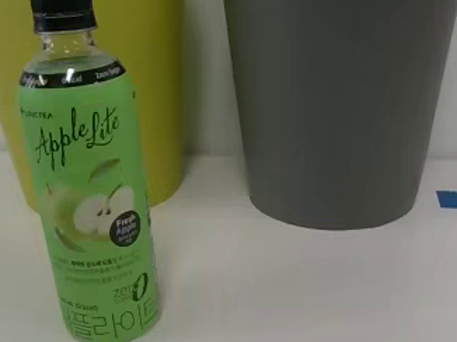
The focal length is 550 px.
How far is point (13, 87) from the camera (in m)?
0.44
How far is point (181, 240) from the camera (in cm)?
45.9
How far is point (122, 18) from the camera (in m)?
0.42
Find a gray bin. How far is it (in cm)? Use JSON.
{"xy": [338, 67], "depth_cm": 39.2}
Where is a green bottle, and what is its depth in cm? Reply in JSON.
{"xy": [79, 117], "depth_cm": 27.2}
